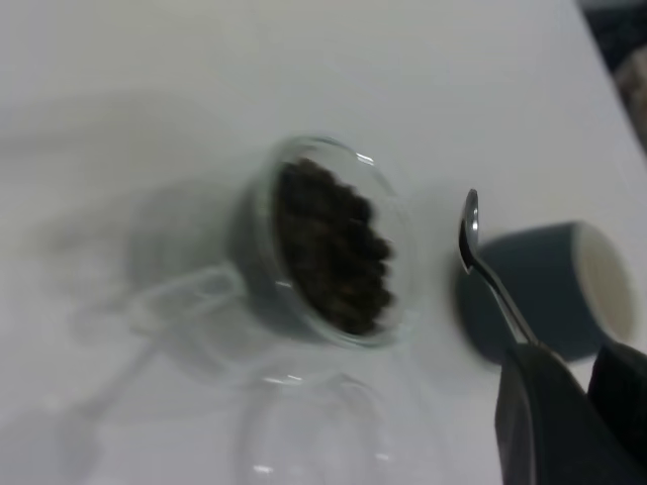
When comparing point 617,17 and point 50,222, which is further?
point 617,17

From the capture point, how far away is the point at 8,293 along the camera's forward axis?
224 millimetres

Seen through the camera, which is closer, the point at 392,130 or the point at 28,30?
the point at 28,30

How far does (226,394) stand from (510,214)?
0.321 meters

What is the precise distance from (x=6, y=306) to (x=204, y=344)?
0.082 meters

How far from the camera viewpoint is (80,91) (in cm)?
26.7

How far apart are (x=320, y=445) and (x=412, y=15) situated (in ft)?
1.130

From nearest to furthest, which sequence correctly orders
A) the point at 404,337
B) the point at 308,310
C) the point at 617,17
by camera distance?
the point at 308,310, the point at 404,337, the point at 617,17

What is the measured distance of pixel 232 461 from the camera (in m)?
0.268

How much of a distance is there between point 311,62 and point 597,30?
828 mm

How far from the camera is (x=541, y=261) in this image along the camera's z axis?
0.372 m

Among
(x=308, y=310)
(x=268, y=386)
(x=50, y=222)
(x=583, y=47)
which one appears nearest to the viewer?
(x=308, y=310)

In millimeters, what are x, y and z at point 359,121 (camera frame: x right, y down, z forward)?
(19, -83, 402)

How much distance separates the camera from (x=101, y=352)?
241 mm

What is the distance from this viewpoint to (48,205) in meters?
0.243

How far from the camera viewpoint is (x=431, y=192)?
43.9cm

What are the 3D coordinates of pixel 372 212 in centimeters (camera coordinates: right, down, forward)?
(1.8, -1.6, 26.9)

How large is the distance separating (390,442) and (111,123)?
0.216 metres

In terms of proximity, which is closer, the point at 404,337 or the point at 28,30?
the point at 28,30

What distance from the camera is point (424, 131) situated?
0.456m

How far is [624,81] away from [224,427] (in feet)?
3.371

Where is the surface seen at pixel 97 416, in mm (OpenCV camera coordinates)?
(-87, 63, 234)

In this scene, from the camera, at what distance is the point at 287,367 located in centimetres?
30.3
